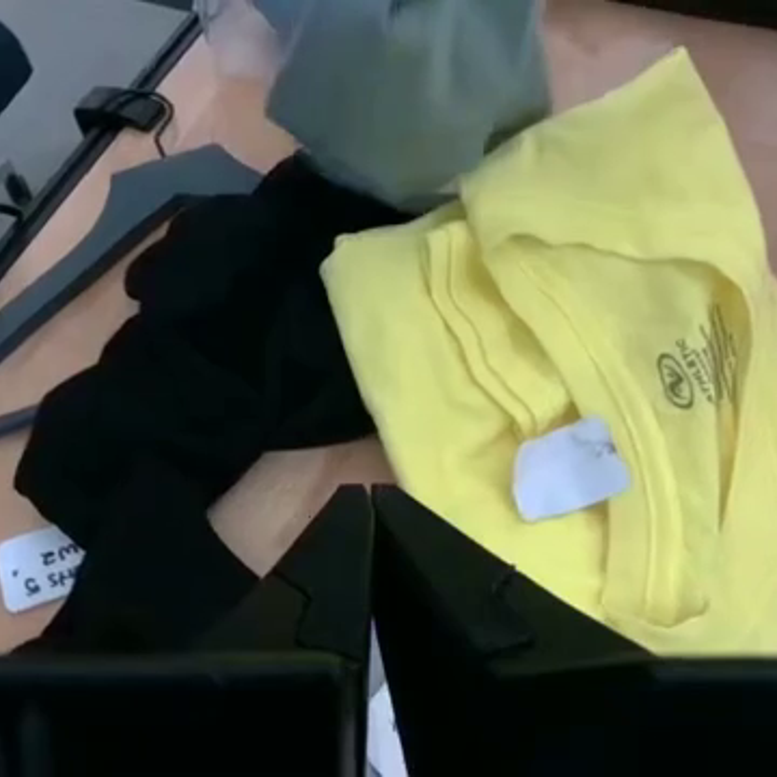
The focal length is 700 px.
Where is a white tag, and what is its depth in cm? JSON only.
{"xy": [568, 465], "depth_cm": 29.5}
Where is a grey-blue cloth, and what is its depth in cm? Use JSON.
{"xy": [411, 83], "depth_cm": 30.5}
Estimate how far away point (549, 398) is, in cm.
30.3
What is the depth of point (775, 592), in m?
0.262
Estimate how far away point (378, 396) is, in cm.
31.2
